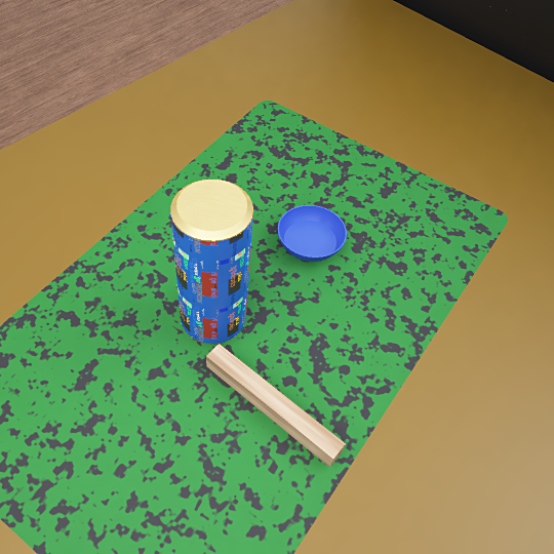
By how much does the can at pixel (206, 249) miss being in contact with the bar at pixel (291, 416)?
7 mm

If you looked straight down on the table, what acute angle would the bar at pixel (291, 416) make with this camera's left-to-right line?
39°

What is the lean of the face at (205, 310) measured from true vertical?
0°

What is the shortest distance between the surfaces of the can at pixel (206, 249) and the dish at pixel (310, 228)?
61 mm

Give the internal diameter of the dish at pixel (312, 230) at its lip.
58 mm

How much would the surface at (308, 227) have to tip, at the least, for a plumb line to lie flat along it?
90°

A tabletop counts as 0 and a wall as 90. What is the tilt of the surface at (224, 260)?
90°

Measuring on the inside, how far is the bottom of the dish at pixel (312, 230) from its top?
13 mm

